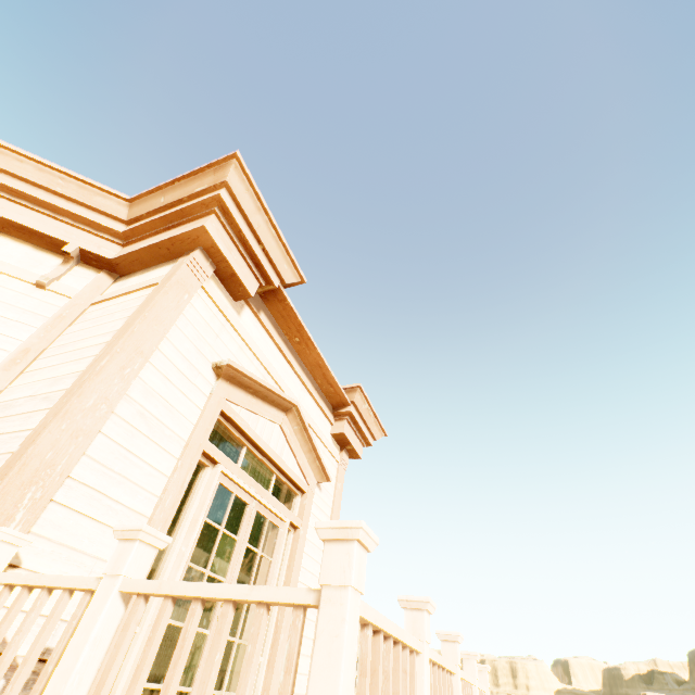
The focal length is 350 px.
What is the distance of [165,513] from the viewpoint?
2717 millimetres

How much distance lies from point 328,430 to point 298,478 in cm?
134

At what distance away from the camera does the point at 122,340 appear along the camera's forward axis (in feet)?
8.67

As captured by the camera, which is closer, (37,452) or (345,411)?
(37,452)

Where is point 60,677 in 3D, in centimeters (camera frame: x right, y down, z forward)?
(-94, 107, 113)

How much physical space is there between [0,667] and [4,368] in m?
2.53

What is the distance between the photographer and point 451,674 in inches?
87.4

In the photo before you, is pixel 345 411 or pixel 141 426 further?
pixel 345 411

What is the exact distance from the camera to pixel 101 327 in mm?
3086

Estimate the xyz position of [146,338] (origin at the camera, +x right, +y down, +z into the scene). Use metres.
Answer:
(-1.65, -0.08, 2.84)

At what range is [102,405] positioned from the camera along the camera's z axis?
2.42 m

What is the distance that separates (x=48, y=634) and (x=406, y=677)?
140 centimetres

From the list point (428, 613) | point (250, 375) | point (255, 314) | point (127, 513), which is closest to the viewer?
point (428, 613)

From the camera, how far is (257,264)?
4.08 meters

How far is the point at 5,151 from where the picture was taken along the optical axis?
3.79 meters

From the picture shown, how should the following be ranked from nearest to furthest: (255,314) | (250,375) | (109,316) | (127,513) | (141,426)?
(127,513)
(141,426)
(109,316)
(250,375)
(255,314)

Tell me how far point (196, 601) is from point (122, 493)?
1698 millimetres

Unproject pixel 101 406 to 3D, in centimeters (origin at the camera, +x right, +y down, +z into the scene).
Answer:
(-171, 41, 241)

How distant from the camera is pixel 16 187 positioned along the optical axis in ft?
12.3

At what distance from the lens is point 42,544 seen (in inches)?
78.7

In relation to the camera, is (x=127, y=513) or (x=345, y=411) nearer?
(x=127, y=513)

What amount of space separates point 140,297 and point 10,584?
2.37 metres

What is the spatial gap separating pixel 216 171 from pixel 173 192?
0.60m
